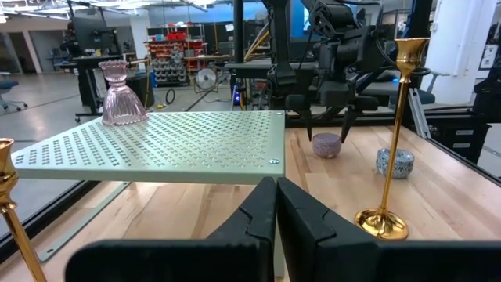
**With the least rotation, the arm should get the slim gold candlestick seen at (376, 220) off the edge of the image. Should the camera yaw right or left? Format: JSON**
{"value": "left"}

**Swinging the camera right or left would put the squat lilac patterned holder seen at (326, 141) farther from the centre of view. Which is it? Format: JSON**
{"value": "left"}

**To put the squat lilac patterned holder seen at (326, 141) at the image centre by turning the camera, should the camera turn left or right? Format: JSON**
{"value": "right"}

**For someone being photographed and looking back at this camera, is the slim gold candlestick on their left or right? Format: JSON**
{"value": "left"}

